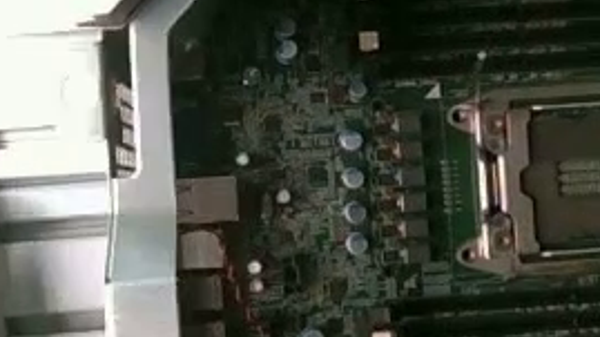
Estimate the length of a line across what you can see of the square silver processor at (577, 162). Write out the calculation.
Real size: about 7.6 cm
Opposite edges: (572, 82), (584, 269)
Size in the image = sqrt((584 - 572)^2 + (269 - 82)^2) = 187 px
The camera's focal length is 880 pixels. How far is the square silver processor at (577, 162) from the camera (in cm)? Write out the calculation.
Depth = focal length * real size / size in the image = 880 * 7.6 / 187 = 35.8 cm
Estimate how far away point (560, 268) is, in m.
0.353
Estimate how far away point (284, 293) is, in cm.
35.2
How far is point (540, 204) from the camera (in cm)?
35.3
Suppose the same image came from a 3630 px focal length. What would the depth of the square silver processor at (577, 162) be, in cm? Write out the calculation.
Depth = focal length * real size / size in the image = 3630 * 7.6 / 187 = 147.5 cm
